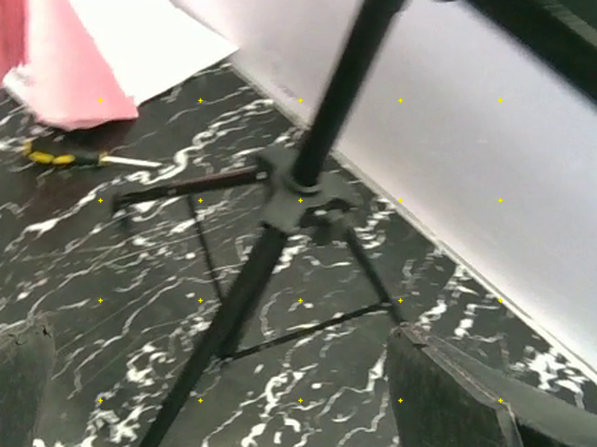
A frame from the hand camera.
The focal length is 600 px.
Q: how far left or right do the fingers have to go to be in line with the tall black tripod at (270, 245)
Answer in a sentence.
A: My estimate is 24 millimeters right.
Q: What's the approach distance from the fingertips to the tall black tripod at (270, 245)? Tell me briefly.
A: Roughly 163 millimeters ahead of the tips.
